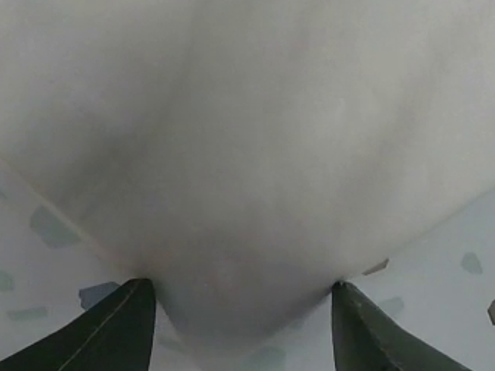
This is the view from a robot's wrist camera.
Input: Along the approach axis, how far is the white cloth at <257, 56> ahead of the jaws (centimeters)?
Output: 2.8 centimeters
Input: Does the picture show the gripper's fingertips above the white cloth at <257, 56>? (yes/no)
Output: no
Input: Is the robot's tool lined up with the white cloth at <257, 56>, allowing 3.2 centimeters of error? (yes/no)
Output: no
